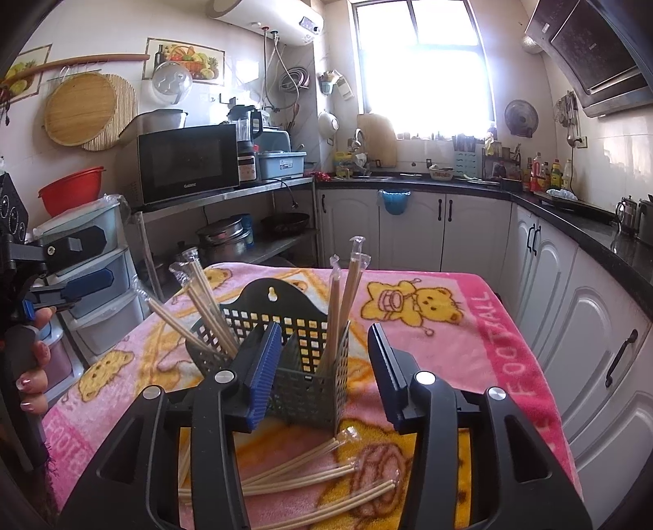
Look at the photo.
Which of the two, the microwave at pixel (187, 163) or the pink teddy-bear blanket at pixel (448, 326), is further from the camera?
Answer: The microwave, by depth.
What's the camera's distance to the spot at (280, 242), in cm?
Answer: Around 146.0 cm.
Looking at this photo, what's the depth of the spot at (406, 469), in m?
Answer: The camera is 0.191 m from the spot at (406, 469).
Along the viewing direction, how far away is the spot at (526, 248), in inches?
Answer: I'd estimate 34.1 in.
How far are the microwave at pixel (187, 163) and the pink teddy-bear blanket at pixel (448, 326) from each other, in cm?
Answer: My estimate is 93.8 cm.
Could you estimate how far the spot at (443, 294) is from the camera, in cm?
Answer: Depth: 51.6 cm.
